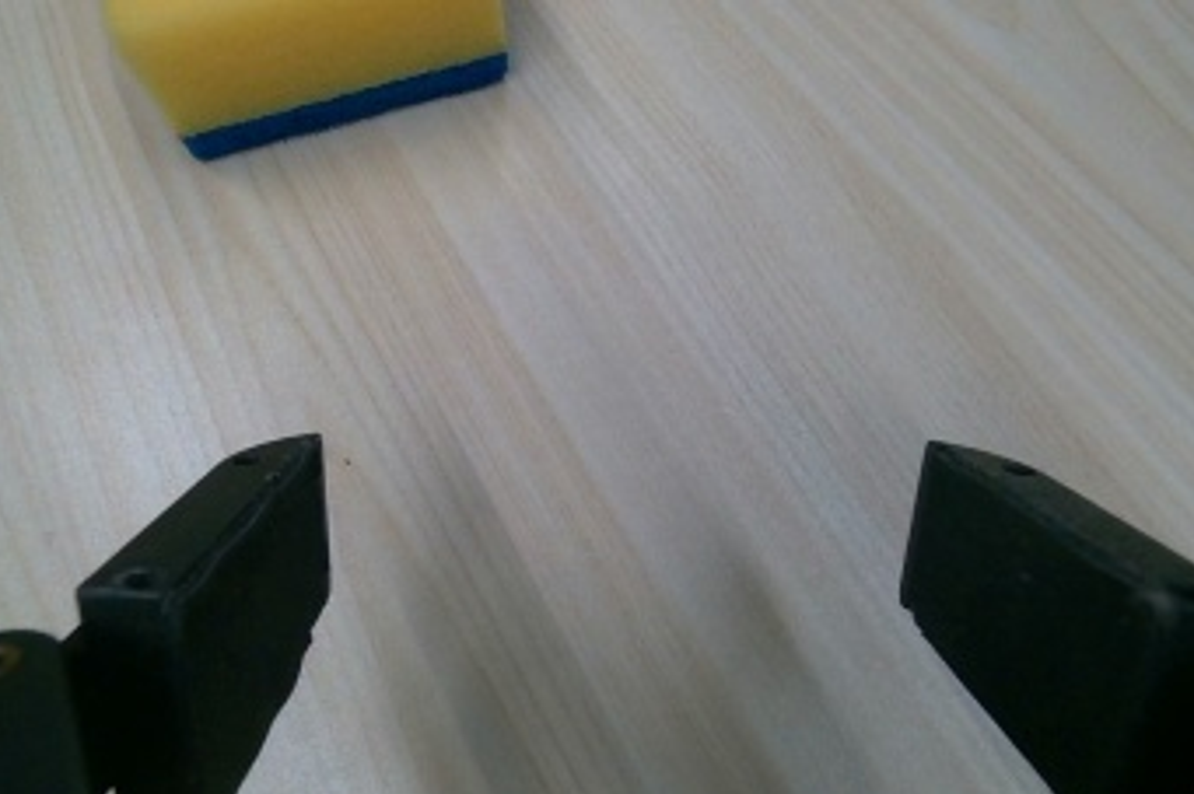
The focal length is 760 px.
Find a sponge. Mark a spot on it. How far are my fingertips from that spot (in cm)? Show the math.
Where the fingertips would meet: pixel (601, 463), depth ≈ 11.2 cm
Sponge: pixel (260, 71), depth ≈ 14.1 cm
Ahead = object depth - fingertip depth = 14.1 - 11.2 = 2.9 cm
Right of the fingertips ≈ -6.1 cm
Down from the fingertips ≈ -7.1 cm
Straight-line distance = √(ahead² + right² + down²) = √(2.9² + (-6.1)² + (-7.1)²) = 9.8 cm
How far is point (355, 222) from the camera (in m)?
0.153
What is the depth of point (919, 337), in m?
0.141
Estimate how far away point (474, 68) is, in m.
0.156
